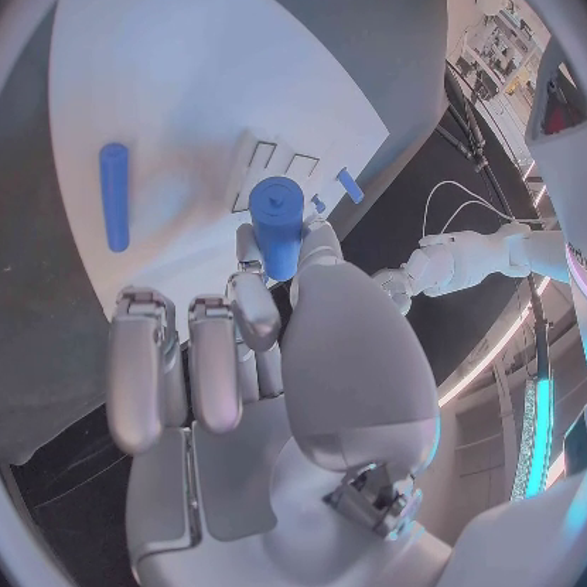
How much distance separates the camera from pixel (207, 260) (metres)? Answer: 0.183 metres
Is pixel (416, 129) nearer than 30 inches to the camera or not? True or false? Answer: true
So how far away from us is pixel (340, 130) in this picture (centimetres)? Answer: 16.9 centimetres
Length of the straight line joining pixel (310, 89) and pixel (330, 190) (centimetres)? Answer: 16.2 centimetres
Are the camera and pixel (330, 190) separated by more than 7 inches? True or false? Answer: true
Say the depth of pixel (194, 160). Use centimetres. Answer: 9.5 centimetres
